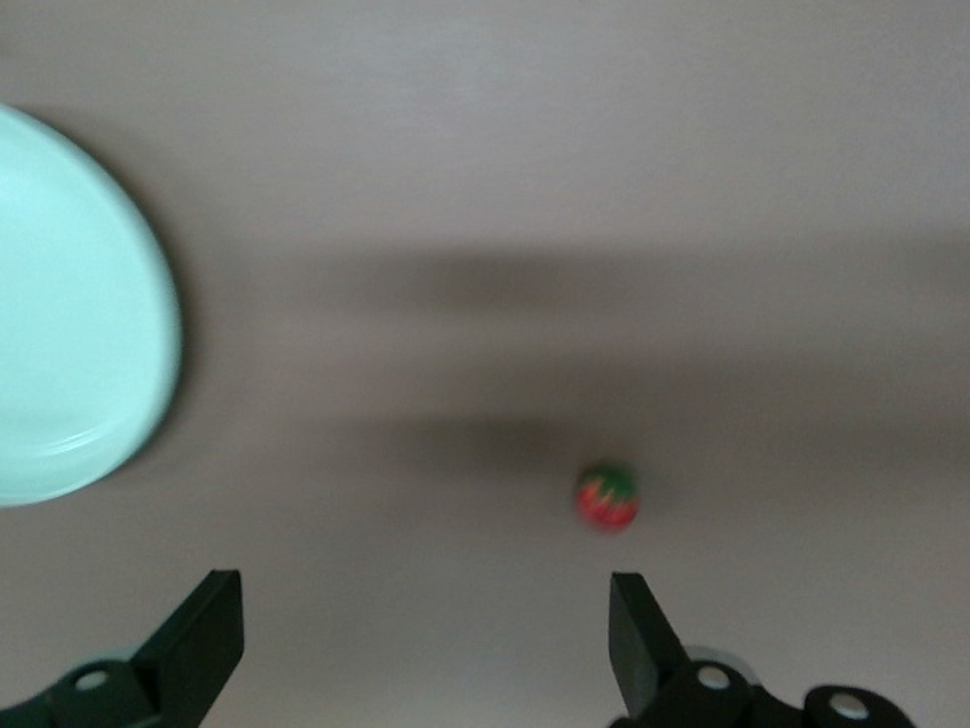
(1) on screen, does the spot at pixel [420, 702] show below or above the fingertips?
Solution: Below.
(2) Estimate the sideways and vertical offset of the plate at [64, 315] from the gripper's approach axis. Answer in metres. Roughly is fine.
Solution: Left by 0.19 m and up by 0.07 m.
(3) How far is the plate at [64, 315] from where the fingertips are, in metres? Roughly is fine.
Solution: 0.25 m.
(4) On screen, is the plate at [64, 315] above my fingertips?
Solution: Yes.
